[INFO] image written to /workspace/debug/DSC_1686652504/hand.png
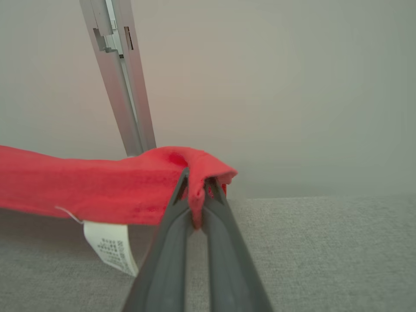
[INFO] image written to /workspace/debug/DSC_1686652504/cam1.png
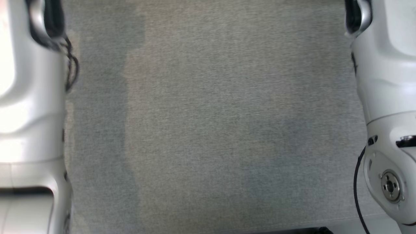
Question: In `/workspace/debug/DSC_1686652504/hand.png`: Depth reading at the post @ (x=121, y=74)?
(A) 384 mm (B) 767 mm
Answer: A

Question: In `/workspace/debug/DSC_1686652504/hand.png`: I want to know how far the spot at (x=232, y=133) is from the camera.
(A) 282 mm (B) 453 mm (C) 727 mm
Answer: B

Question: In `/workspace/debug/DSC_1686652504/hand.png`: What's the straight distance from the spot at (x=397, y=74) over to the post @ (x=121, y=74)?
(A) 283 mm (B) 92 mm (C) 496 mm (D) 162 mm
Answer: C

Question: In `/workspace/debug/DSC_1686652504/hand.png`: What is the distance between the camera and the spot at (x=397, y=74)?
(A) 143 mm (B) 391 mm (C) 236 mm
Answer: B

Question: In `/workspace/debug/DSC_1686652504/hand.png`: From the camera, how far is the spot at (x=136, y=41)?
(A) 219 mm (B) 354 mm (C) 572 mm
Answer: B

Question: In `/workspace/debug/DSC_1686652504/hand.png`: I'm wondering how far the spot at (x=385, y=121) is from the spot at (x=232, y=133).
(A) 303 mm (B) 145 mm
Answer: A

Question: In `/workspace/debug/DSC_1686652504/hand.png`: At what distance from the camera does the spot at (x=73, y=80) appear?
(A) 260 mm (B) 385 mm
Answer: B

